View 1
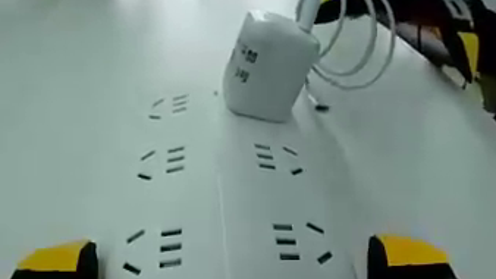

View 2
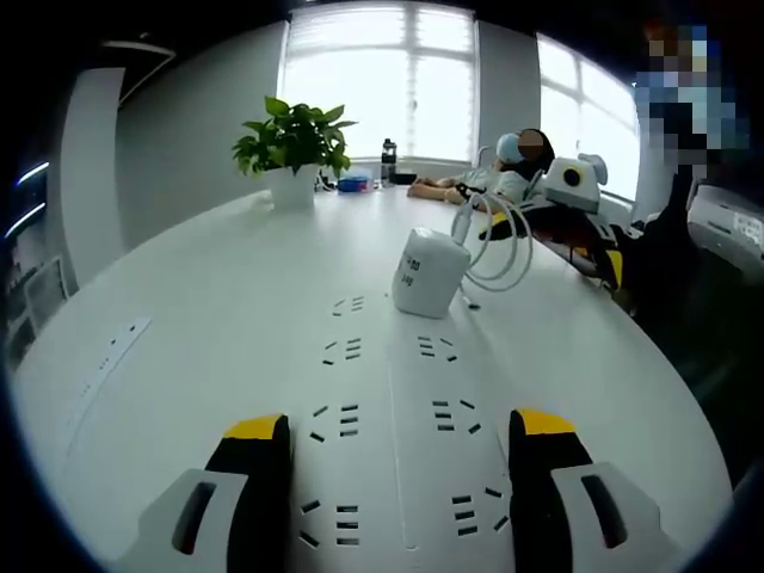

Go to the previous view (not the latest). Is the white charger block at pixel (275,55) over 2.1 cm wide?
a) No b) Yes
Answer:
b)
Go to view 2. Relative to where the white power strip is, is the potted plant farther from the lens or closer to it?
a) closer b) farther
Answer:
b)
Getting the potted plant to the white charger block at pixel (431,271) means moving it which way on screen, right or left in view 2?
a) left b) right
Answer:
b)
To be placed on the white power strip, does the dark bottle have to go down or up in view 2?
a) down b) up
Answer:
a)
